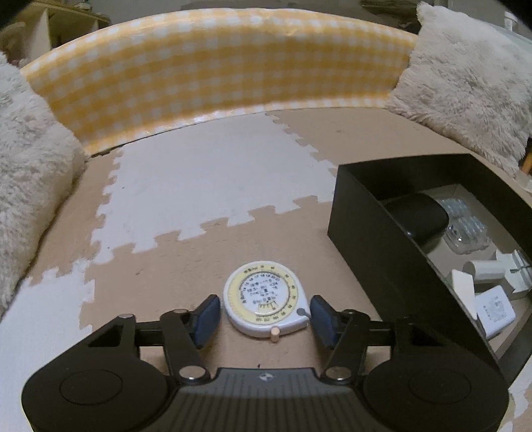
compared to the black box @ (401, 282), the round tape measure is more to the left in this shot.
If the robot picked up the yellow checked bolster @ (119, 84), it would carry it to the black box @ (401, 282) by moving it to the right in the frame.
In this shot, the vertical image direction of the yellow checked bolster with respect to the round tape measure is up.
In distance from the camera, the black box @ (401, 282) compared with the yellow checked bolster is closer.
